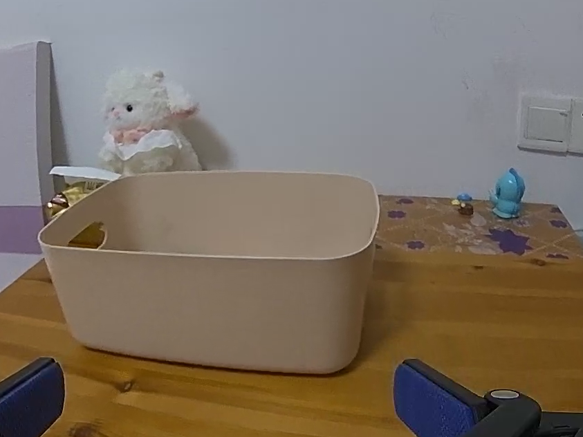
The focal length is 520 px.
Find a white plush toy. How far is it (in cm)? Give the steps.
Pixel: (144, 109)
Endpoints: (106, 123), (186, 118)
Size in pixels = √((186 - 106)² + (123 - 118)²) = 80 px
Physical size ≈ 12.7 cm
Distance from the camera = focal length × physical size / size in pixels = 520 × 12.7 / 80 = 82.5 cm
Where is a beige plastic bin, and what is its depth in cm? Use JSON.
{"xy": [222, 269], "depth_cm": 38.5}
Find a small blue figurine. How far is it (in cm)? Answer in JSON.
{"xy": [506, 193], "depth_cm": 68.1}
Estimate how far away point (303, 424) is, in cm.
38.3
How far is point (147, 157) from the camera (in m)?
0.754
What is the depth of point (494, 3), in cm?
64.1
